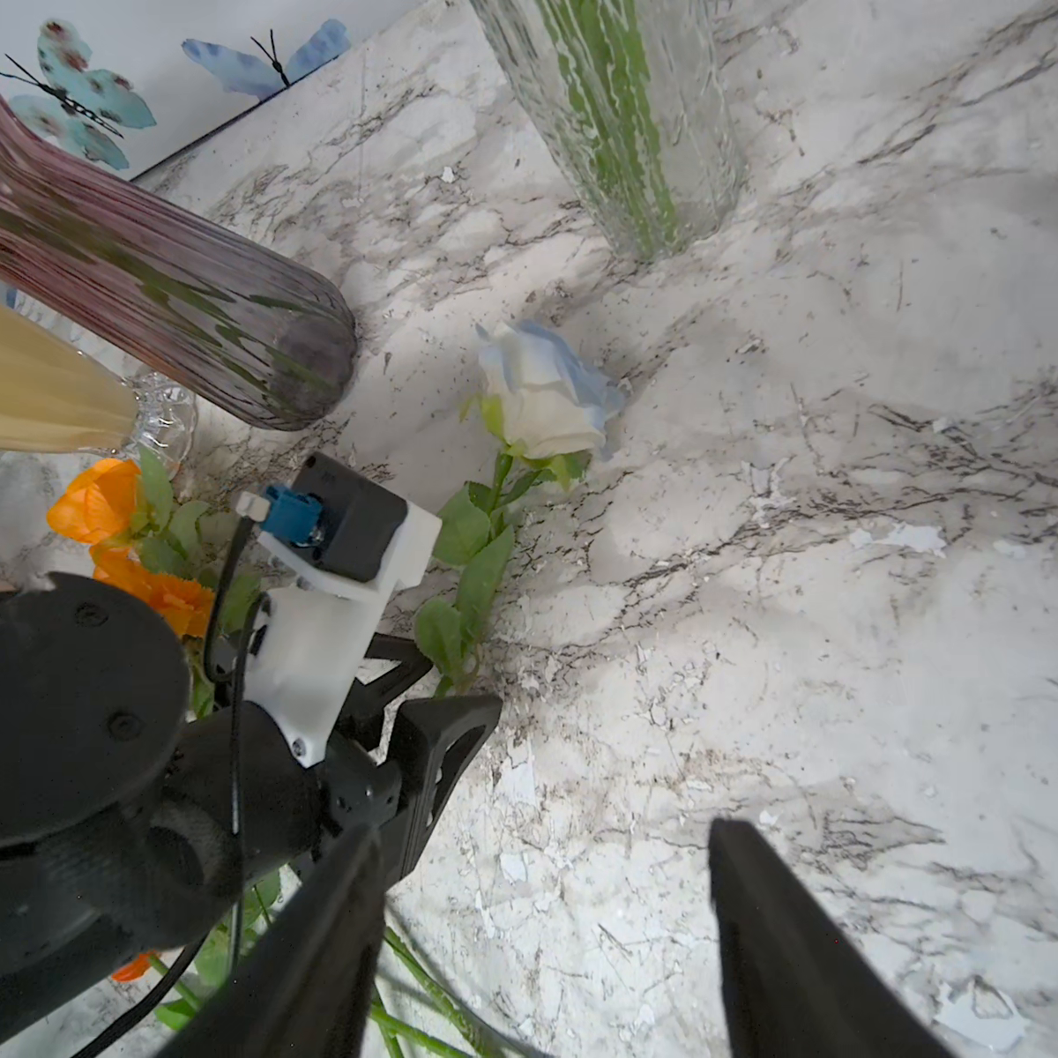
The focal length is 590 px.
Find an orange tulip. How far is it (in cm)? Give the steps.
Position in the image: (95, 509)
Endpoints: (74, 480), (128, 524)
Apparent size = √((128 − 74)² + (524 − 480)²) = 70 px
Physical size ≈ 4.9 cm
Depth = focal length × physical size / apparent size = 590 × 4.9 / 70 = 41.3 cm
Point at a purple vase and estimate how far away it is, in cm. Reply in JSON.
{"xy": [224, 314], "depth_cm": 30.3}
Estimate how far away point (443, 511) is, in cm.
32.2
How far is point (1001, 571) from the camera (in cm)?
22.0
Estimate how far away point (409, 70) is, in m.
0.42
